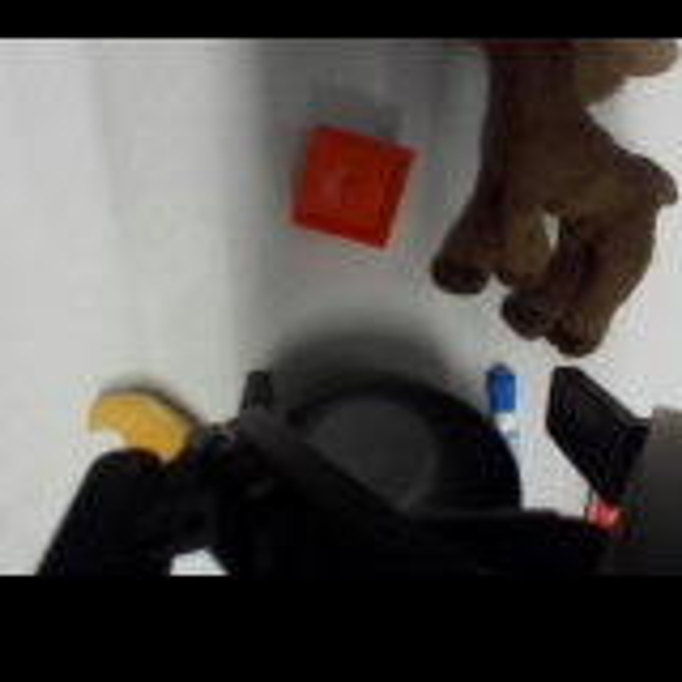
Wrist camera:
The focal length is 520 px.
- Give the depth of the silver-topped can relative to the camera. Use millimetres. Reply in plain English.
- I'd need a view that shows the silver-topped can, and this one doesn't.
- Give me the direct distance from the red cube @ <355, 185> to the spot at pixel <193, 159>. Use millimetres. Reply in plain English.
- The red cube @ <355, 185> and the spot at pixel <193, 159> are 111 millimetres apart.
- Distance from the spot at pixel <415, 402> to the spot at pixel <390, 300> (millimetres)? Reply in plain English.
- Measured in 3D, the distance from the spot at pixel <390, 300> to the spot at pixel <415, 402> is 74 millimetres.
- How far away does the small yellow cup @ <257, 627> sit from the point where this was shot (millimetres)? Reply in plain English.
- I don't see a small yellow cup.
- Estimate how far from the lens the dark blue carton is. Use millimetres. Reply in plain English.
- I can't tell, because I don't see any dark blue carton.
